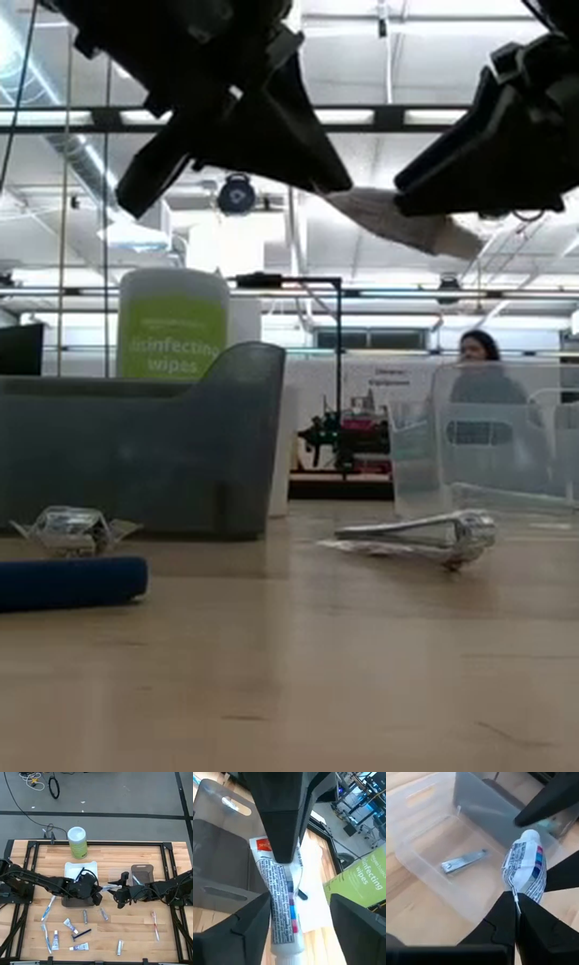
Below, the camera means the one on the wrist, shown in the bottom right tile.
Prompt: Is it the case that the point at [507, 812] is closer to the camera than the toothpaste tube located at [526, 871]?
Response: No.

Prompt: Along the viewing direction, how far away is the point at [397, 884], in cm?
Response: 27.8 cm or so.

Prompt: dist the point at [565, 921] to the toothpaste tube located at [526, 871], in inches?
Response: Looks like 9.8 in.

